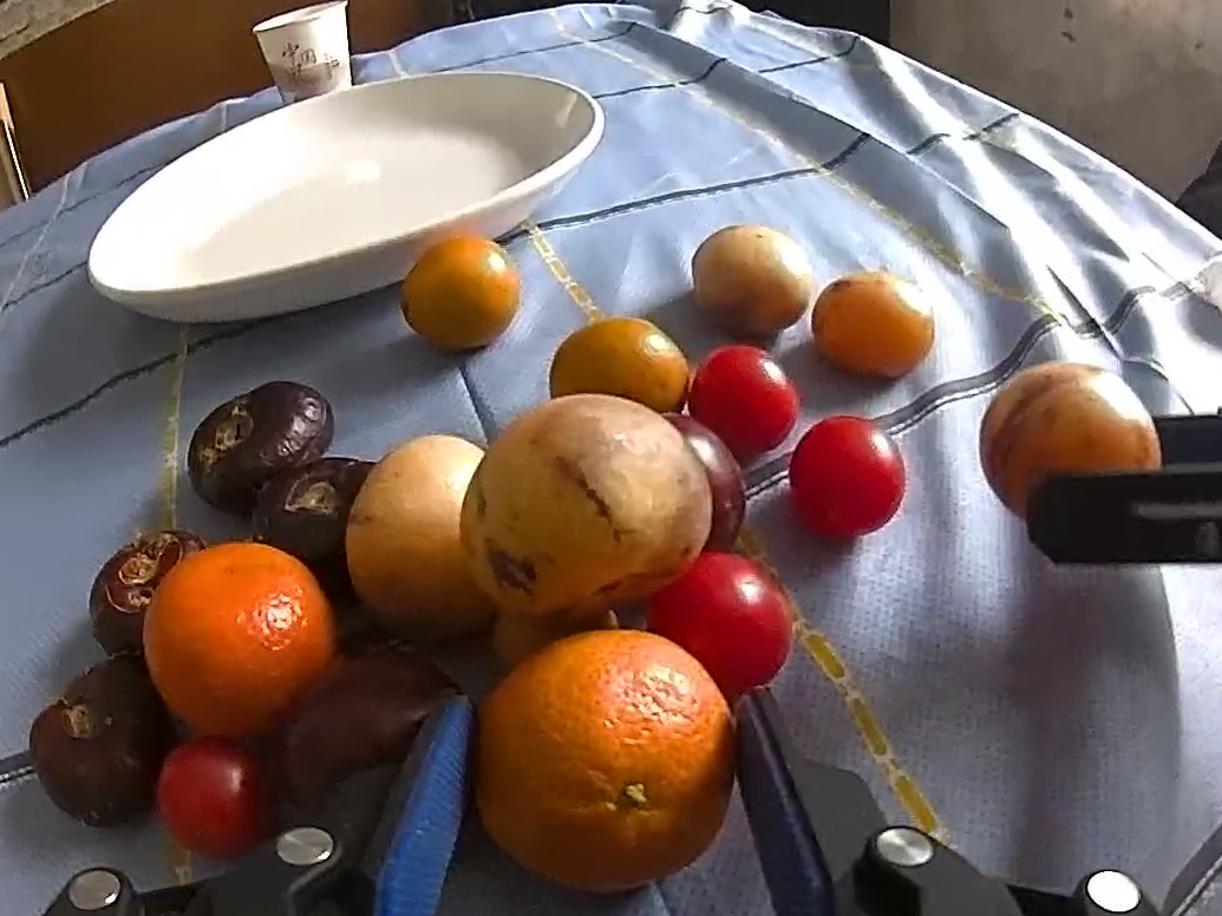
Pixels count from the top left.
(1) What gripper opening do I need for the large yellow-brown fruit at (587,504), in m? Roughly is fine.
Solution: roughly 0.04 metres
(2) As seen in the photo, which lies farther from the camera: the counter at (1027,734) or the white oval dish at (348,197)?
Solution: the white oval dish
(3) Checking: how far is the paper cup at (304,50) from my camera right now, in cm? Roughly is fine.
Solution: roughly 41 centimetres
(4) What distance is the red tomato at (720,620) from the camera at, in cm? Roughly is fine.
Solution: roughly 14 centimetres
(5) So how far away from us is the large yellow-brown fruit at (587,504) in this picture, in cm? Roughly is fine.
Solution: roughly 11 centimetres
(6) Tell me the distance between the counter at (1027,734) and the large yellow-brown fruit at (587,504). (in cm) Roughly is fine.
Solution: roughly 11 centimetres
